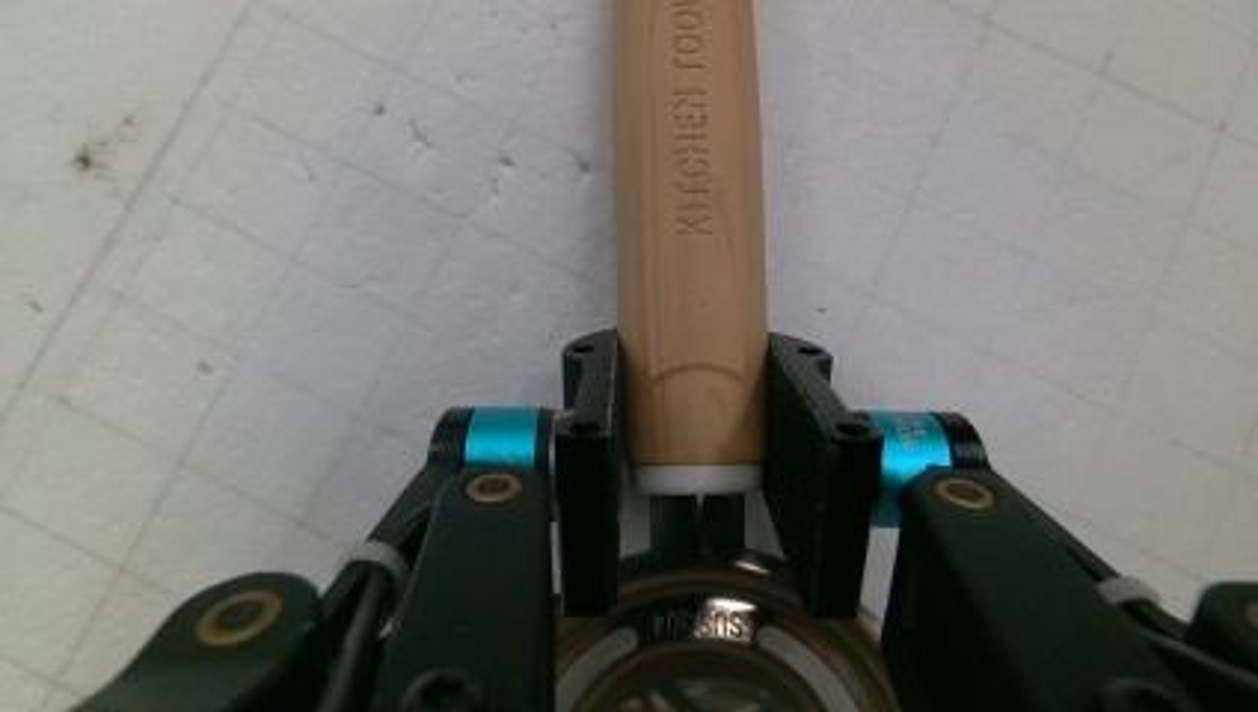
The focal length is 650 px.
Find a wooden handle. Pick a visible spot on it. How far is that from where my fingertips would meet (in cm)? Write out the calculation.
Where the fingertips would meet: pixel (684, 398), depth ≈ 11.4 cm
Wooden handle: pixel (683, 51), depth ≈ 9.0 cm
Forward = object depth - fingertip depth = 9.0 - 11.4 = -2.4 cm
Right of the fingertips ≈ -0.2 cm
Down from the fingertips ≈ -5.0 cm
Total distance = sqrt(forward^2 + right^2 + down^2) = sqrt((-2.4)^2 + (-0.2)^2 + (-5.0)^2) = 5.5 cm
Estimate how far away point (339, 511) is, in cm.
10.8
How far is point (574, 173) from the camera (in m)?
0.12
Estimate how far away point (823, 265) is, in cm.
11.6
